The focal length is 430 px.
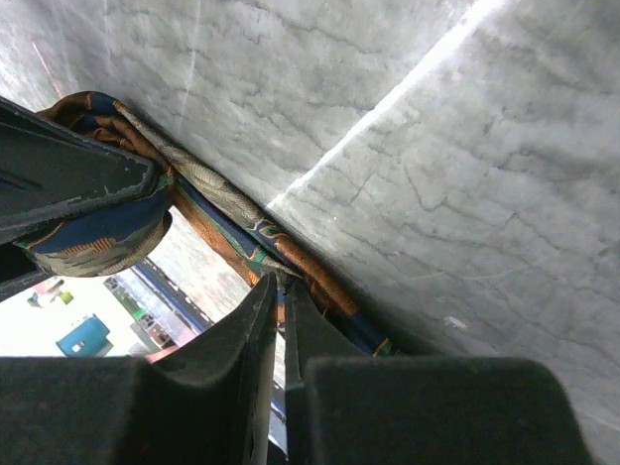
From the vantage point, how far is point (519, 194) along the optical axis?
0.217ft

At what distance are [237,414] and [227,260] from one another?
110mm

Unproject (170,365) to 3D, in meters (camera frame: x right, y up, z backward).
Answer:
(-0.024, -0.022, -0.072)

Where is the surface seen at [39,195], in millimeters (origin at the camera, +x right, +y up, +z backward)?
(-88, 12, -136)

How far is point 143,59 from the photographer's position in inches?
4.93

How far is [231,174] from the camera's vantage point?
0.443 feet

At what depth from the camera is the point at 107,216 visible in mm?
141

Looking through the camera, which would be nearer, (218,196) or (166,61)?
(166,61)

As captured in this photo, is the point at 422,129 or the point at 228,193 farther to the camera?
the point at 228,193

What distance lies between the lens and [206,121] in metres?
0.12

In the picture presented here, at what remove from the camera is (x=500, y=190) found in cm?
6.8

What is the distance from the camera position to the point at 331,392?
0.105 feet

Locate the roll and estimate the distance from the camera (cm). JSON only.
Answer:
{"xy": [103, 243], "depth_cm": 14.3}

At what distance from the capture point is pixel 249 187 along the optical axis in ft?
0.43

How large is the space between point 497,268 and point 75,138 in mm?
137

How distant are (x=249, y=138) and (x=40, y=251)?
82 millimetres

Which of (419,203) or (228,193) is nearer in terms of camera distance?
(419,203)

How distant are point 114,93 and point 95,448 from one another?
15.9 cm
